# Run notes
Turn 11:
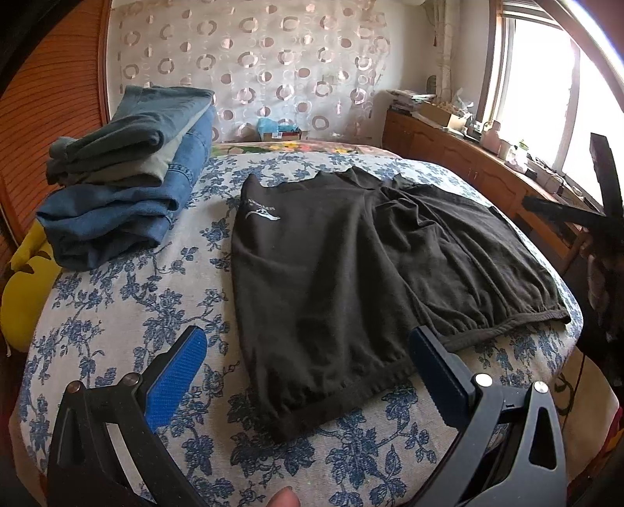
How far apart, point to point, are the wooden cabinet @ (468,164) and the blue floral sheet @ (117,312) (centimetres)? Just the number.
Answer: 175.0
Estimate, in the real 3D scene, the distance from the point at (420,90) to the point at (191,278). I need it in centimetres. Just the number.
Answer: 259.5
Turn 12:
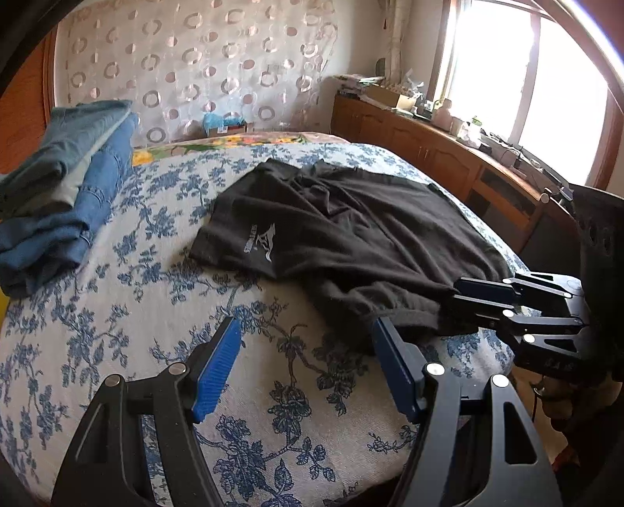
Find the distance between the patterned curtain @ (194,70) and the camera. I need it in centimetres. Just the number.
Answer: 122.6
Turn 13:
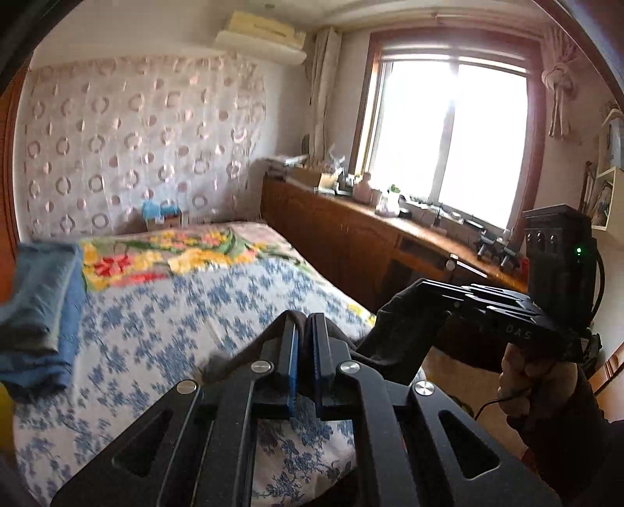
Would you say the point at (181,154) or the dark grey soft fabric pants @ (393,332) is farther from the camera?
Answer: point at (181,154)
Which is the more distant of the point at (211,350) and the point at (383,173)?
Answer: point at (383,173)
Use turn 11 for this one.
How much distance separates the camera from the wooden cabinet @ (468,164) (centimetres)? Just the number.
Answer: 121.5
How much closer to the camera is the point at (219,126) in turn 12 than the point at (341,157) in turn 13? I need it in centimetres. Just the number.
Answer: 46.6
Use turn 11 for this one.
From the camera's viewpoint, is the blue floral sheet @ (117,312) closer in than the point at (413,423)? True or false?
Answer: False
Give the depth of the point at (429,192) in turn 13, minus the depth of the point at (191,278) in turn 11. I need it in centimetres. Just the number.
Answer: 144.1
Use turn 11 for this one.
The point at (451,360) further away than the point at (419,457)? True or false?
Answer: False
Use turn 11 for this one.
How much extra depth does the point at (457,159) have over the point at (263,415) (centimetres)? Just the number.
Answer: 119.0
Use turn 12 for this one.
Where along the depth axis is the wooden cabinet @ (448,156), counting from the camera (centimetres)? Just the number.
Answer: 114.9
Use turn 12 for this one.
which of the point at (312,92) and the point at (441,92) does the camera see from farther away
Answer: point at (312,92)
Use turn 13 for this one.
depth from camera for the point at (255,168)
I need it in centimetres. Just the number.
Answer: 216.1
